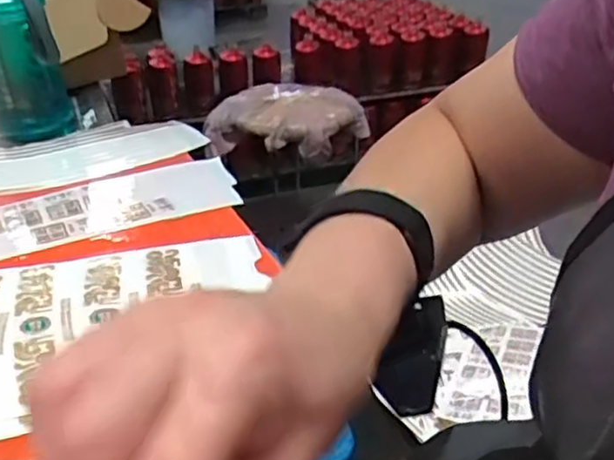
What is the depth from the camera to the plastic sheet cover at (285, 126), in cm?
168.4
